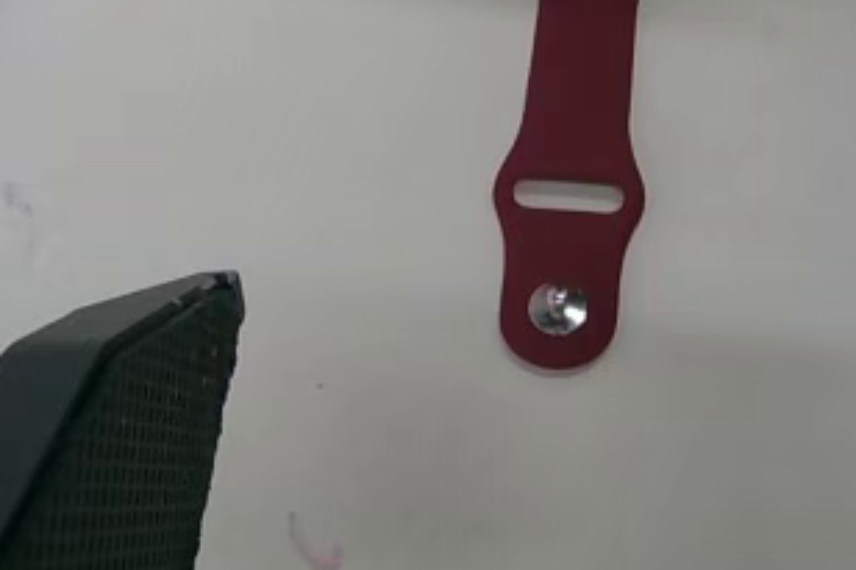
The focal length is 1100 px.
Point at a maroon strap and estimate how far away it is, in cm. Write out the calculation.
Position in the image: (573, 137)
Opposite edges: (510, 158), (635, 162)
Span in the image = √((635 − 510)² + (162 − 158)²) = 125 px
Real span ≈ 2.5 cm
Distance from the camera = focal length × real span ÷ span in the image = 1100 × 2.5 ÷ 125 = 22.0 cm
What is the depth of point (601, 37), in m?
0.235
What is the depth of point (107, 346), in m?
0.076
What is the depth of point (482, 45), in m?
0.234
